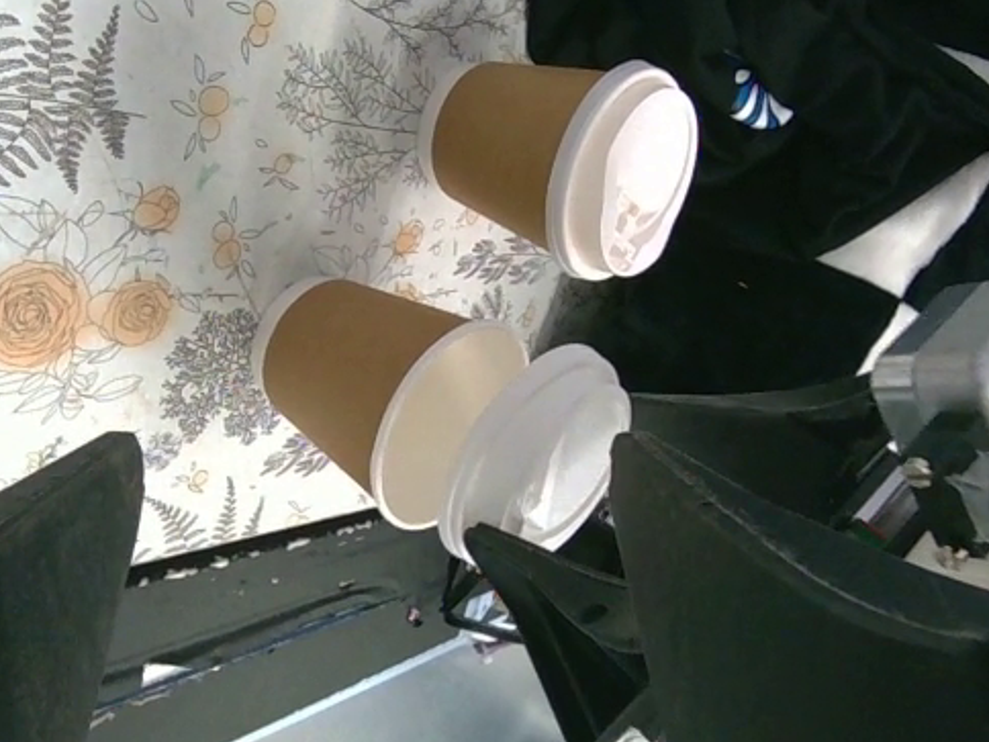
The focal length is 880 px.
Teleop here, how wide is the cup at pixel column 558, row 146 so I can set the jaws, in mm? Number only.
80
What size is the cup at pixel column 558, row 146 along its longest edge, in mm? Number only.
117
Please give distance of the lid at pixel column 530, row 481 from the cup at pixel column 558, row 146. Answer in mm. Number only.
128
